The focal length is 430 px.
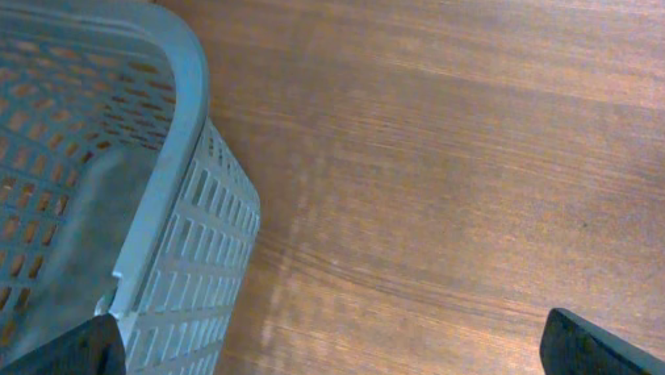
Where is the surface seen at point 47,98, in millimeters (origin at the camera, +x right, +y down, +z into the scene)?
(-285, -90, 425)

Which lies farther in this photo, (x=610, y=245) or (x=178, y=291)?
(x=610, y=245)

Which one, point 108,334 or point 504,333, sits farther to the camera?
point 504,333

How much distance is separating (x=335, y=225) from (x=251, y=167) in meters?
0.129

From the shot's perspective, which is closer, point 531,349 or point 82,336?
point 82,336

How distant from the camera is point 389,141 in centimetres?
50.9

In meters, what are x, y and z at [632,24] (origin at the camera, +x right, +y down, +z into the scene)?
(0.359, -0.195, 0.502)

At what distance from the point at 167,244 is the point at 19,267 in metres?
0.328

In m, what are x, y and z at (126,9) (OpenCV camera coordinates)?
(-0.128, -0.111, 0.265)

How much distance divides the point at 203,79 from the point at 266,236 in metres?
0.288

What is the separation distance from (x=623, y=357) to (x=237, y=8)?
2.047ft

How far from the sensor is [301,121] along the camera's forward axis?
53.4 cm

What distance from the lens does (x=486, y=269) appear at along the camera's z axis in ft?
1.488

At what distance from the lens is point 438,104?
513 mm

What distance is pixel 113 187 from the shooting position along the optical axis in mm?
533

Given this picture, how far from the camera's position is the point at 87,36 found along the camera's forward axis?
28.5cm

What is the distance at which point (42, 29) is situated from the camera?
0.963 ft

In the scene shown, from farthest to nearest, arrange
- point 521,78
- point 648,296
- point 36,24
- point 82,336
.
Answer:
point 521,78 → point 648,296 → point 36,24 → point 82,336

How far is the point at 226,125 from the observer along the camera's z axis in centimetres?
54.9

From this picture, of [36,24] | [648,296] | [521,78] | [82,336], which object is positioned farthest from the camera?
[521,78]

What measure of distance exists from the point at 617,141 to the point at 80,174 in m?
0.632

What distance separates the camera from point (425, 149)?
500 mm

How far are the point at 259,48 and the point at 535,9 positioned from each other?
35.7 centimetres
